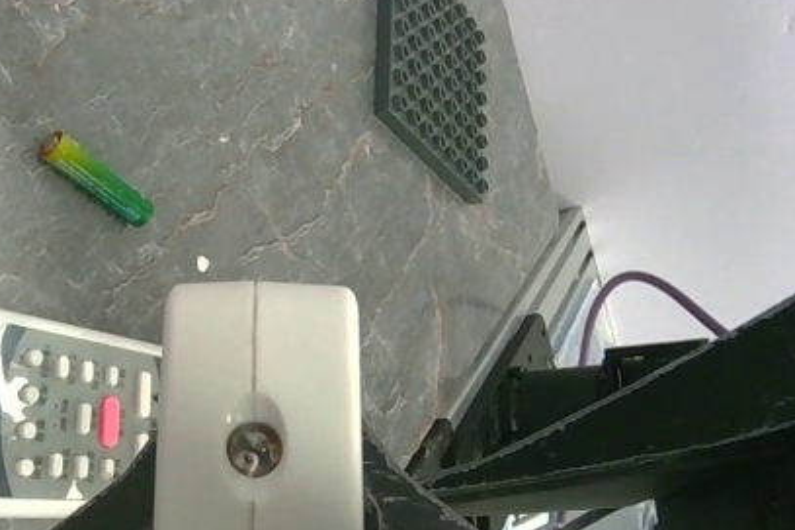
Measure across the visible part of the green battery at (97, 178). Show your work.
Real size ≈ 4.3 cm
Opposite edges: (44, 139), (149, 217)
Size in pixels = √((149 - 44)² + (217 - 139)²) = 131 px
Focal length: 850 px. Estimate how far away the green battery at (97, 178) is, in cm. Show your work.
Depth = focal length · real size / size in pixels = 850 · 4.3 / 131 = 27.9 cm
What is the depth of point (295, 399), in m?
0.079
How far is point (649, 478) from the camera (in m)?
0.171
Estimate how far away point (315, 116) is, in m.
0.401
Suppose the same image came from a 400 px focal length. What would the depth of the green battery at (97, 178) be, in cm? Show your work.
Depth = focal length · real size / size in pixels = 400 · 4.3 / 131 = 13.1 cm
